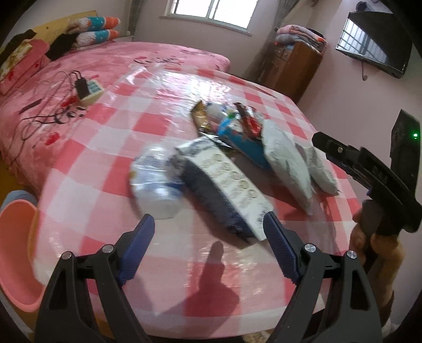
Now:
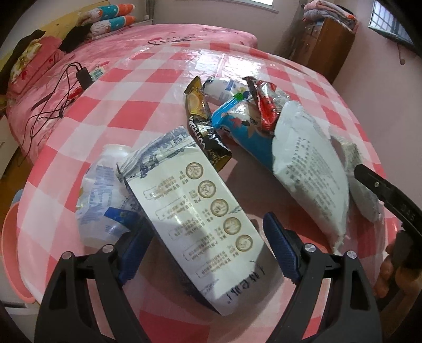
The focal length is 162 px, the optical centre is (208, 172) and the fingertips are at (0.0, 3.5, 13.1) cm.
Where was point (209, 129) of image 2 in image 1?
[215, 137]
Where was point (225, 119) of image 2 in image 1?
[226, 130]
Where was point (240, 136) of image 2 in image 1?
[236, 141]
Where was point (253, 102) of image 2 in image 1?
[241, 120]
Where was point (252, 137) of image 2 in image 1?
[245, 142]
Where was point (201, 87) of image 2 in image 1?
[204, 108]
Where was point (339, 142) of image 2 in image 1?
[302, 147]
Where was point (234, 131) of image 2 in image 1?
[231, 138]
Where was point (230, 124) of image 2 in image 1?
[230, 134]
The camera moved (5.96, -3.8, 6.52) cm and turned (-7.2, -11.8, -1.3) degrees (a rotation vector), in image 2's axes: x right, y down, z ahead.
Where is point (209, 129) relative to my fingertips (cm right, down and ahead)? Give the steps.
Same point in image 1: (215, 137)
Lens distortion: small
Corrected for the turn = (215, 137) rotated by (7.2, 11.8, 1.3) degrees = (251, 114)
Disparity in x = 251 - 209 = 42 px
Pixels from centre = 251 - 208 = 43 px
Depth = (focal length * move right - pixels from centre * move ahead) / disparity = (162 * 5.96 - 43 * 6.52) / 42 = (965.52 - 280.36) / 42 = 685.16 / 42 = 16.3 cm
Right of the camera = (x - centre x) * depth / focal length = (209 - 208) * 16.3 / 162 = 0.1 cm
Down from the camera = (y - centre y) * depth / focal length = (129 - 172) * 16.3 / 162 = -4.3 cm
From the fingertips = (right, down, depth) - fingertips = (0.1, -4.3, 16.3) - (0.0, 3.5, 13.1) = (0.1, -7.8, 3.2) cm
Between the fingers? no
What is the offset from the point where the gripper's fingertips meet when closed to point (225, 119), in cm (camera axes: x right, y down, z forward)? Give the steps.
Same point in image 1: (226, 130)
Lens distortion: small
Corrected for the turn = (226, 130) rotated by (7.2, 11.8, 1.3) degrees = (264, 106)
Disparity in x = 264 - 225 = 39 px
Pixels from centre = 264 - 208 = 56 px
Depth = (focal length * move right - pixels from centre * move ahead) / disparity = (162 * 5.96 - 56 * 6.52) / 39 = (965.52 - 365.12) / 39 = 600.4 / 39 = 15.4 cm
Right of the camera ≈ 1.6 cm
Down from the camera ≈ -5.3 cm
From the fingertips = (right, down, depth) - fingertips = (1.6, -5.3, 15.4) - (0.0, 3.5, 13.1) = (1.6, -8.8, 2.3) cm
Between the fingers? no
